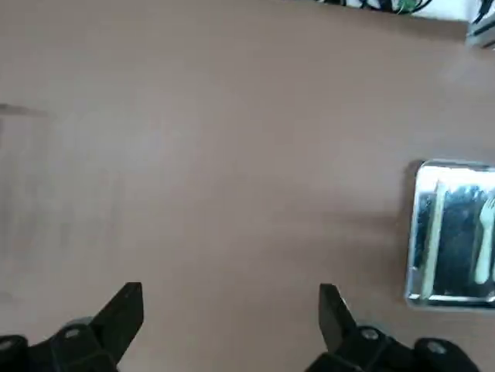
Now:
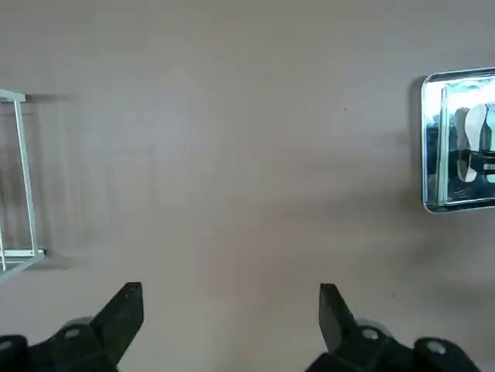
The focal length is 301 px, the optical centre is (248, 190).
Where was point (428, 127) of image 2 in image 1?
[420, 214]
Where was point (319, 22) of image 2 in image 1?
[321, 87]
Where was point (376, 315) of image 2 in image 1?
out of view
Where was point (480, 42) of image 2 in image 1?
[479, 137]
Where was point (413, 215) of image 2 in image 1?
[393, 306]
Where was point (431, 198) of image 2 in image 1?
[416, 289]
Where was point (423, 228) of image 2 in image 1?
[403, 321]
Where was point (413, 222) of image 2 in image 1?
[392, 314]
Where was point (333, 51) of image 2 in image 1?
[331, 119]
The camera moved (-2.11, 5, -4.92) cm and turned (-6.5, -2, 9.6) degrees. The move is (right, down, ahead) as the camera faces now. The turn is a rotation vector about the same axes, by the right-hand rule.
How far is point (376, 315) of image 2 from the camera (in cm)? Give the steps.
In image 1: out of view, so can't triangulate
Depth ≈ 63.3 cm
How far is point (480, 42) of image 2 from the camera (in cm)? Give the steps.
In image 1: (479, 137)
Lens distortion: small
Corrected for the turn = (479, 137) rotated by (6.5, 2, -9.6) degrees = (489, 57)
Parallax in y = 57 - 42 = 15 px
Pixels from centre = 57 - 190 = -133 px
Depth = (focal length × move down - pixels from centre × move ahead) / parallax = (301 × 5 - (-133) × (-4.92)) / 15 = (1505 - 654.36) / 15 = 850.64 / 15 = 56.7 cm
